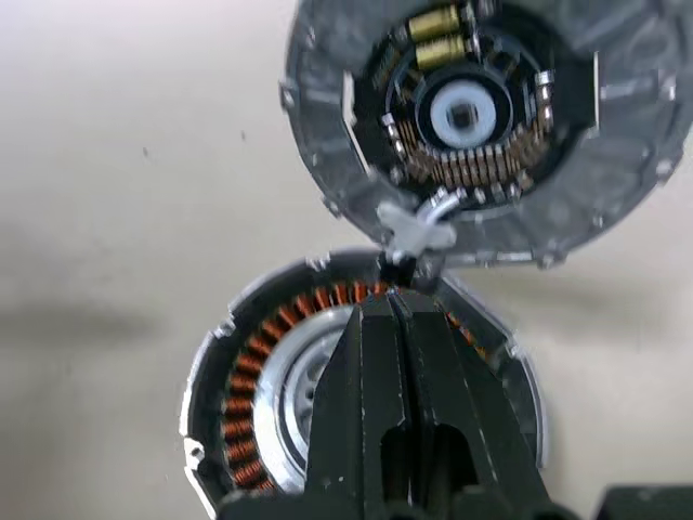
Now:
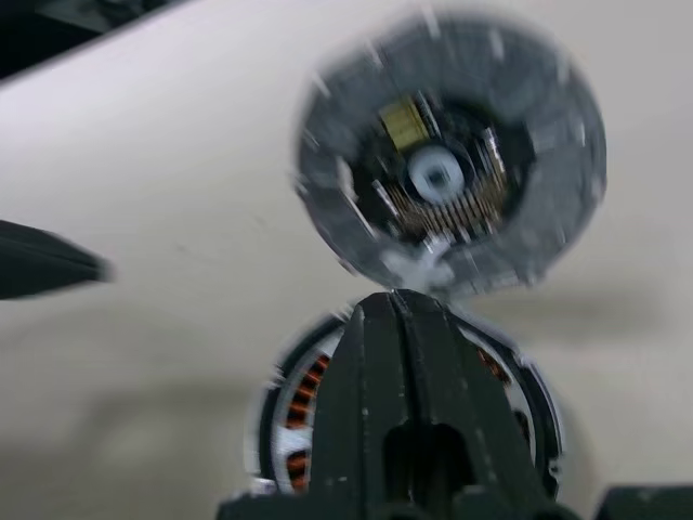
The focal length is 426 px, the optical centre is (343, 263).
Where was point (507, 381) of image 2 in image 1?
on the gripper
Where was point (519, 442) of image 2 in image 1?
on the gripper
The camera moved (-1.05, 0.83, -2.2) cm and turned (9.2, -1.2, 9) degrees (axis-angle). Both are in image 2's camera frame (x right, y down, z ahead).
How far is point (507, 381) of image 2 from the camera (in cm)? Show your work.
Match in image 1: it moves with the camera, so can't triangulate
Depth ≈ 10.6 cm
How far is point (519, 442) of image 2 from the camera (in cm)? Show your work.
Match in image 1: it moves with the camera, so can't triangulate
Depth ≈ 6.1 cm
